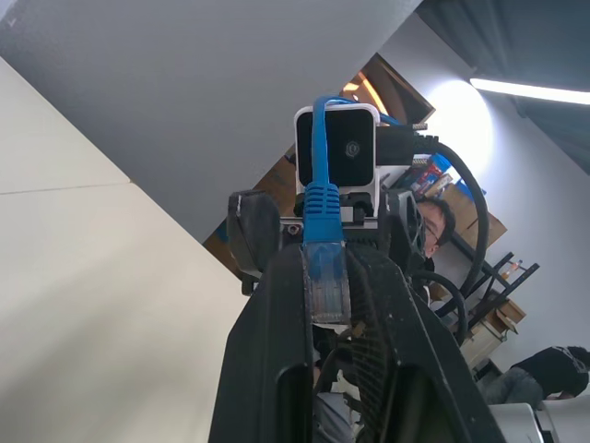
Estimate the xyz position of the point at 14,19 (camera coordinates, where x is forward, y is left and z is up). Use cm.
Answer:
(68.6, 53.7, 39.0)

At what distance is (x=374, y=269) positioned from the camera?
81mm

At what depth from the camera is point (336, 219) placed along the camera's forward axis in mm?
114

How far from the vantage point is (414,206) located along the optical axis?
21.5cm

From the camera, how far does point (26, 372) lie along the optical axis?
257 millimetres

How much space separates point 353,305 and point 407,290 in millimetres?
17

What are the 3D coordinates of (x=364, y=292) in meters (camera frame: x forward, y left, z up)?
(0.076, -0.014, -0.014)

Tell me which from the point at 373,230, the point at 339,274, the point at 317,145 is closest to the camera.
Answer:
the point at 339,274

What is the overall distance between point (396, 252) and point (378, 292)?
0.133 metres

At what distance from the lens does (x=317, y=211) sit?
11.5 centimetres

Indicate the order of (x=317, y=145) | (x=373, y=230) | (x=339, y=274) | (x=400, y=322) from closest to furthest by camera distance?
(x=400, y=322) → (x=339, y=274) → (x=317, y=145) → (x=373, y=230)

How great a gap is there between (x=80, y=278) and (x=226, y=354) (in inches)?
14.59

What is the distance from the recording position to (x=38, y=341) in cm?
28.1

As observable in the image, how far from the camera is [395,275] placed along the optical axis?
0.255 feet

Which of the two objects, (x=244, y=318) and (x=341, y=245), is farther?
(x=341, y=245)

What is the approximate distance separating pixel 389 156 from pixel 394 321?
147mm

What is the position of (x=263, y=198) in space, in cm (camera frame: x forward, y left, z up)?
(17.1, 1.5, 1.1)

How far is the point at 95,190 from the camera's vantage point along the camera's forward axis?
1.746ft

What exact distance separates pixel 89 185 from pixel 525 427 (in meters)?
0.578

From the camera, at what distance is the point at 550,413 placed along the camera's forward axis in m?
0.279

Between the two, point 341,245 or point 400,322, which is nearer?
point 400,322

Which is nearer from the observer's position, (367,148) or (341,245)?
(341,245)

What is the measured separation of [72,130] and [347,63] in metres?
0.532
